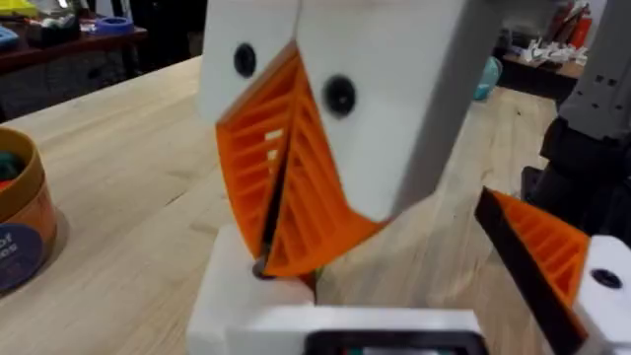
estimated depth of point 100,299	0.308 m
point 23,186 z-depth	0.279 m
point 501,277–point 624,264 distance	0.250 m
